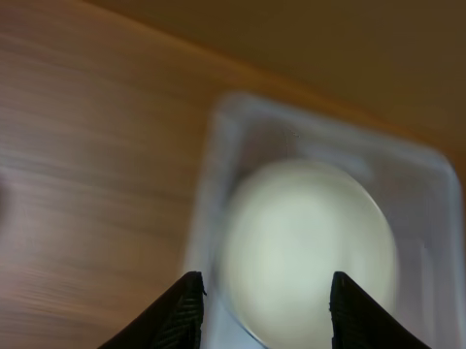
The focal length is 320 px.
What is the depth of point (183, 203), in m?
0.393
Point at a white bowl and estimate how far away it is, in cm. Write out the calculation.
Pixel: (306, 226)
Edges: (221, 254), (396, 254)
Apparent span = 396 - 221 = 175 px
Physical span ≈ 20.8 cm
Distance from the camera = focal length * physical span / apparent span = 320 * 20.8 / 175 = 38.0 cm
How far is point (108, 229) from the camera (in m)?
0.358
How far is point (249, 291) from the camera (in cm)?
36.4
